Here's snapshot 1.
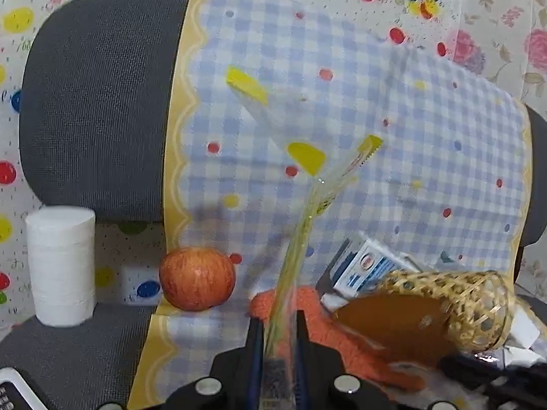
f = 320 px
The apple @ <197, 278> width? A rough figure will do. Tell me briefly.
Width-wise, the apple @ <197, 278> comes in at 8cm.
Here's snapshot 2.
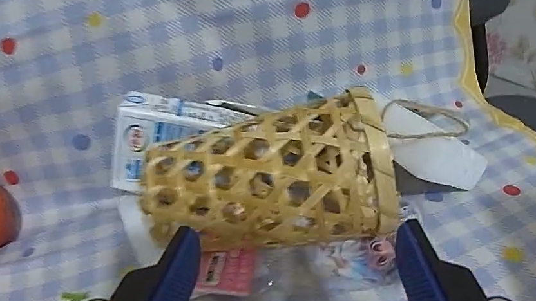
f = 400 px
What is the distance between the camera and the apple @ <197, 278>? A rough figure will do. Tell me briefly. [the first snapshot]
Along the camera's viewing axis, the apple @ <197, 278> is 31cm out.
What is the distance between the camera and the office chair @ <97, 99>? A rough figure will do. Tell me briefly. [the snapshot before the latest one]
Along the camera's viewing axis, the office chair @ <97, 99> is 26cm out.
